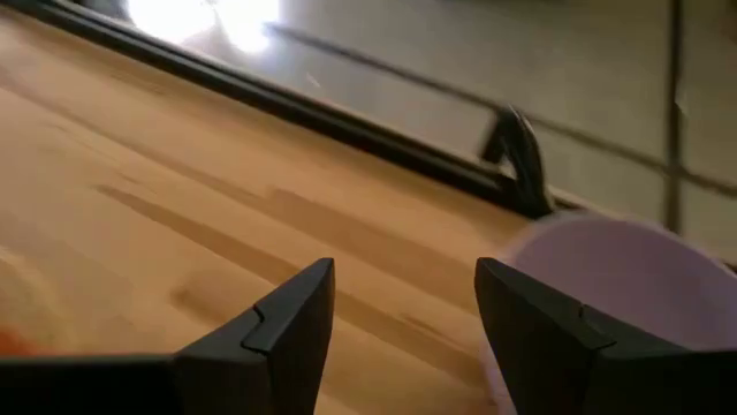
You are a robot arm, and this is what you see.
point [658, 294] range from camera ... 214 millimeters
distance camera to point [108, 73] ... 371 millimeters
point [86, 306] or point [131, 202] farther away ... Point [131, 202]
direct distance point [328, 201]–point [86, 306] ... 170 millimeters
point [58, 201] z distance from camera ... 277 millimeters
closer to viewer point [328, 201] vs point [127, 104] ... Point [328, 201]
true distance point [58, 201] to point [127, 104] ... 114 millimeters
